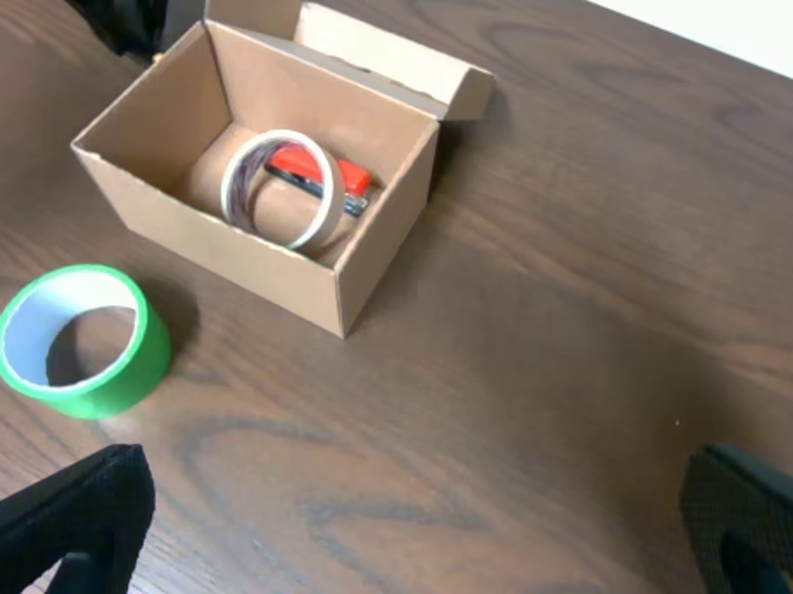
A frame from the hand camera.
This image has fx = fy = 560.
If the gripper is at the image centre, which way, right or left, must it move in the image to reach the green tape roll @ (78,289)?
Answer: left
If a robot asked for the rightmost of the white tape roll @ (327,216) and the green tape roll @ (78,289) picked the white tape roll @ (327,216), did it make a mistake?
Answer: no
